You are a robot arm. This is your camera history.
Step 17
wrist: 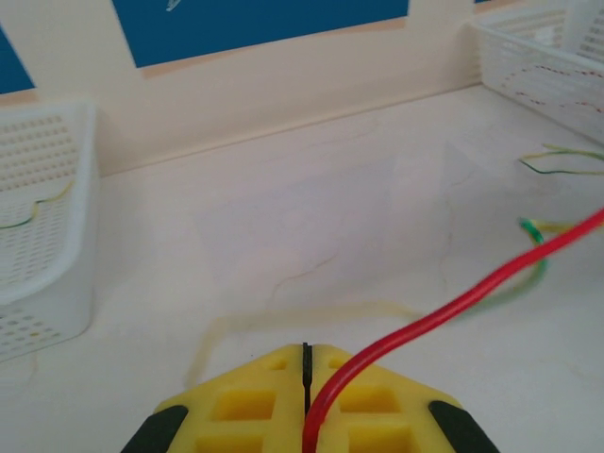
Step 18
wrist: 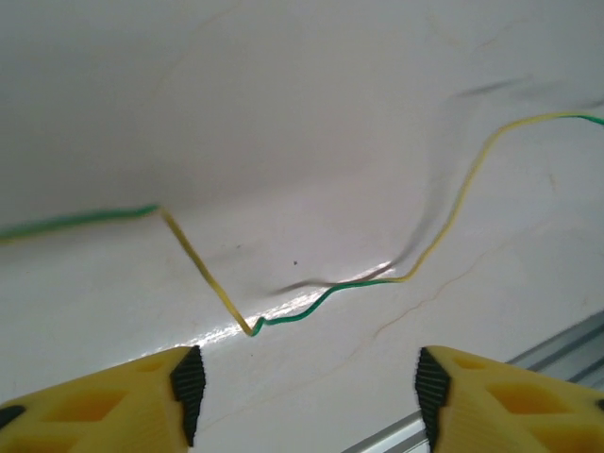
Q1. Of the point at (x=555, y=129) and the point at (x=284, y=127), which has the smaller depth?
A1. The point at (x=284, y=127).

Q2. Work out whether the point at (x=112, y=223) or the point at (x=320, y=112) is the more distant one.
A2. The point at (x=320, y=112).

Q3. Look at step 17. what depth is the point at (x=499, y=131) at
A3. 54.1 centimeters.

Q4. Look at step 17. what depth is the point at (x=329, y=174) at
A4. 49.4 centimeters.

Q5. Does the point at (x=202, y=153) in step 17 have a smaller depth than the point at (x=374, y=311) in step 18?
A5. No.

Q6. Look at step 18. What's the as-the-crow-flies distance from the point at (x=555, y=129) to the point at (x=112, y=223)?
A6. 28.8 centimeters.

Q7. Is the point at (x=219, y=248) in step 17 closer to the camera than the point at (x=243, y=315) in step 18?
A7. No.

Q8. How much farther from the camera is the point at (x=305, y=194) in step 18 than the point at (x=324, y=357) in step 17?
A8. 11.5 centimeters.

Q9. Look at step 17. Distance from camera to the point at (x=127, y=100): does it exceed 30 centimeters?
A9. Yes.

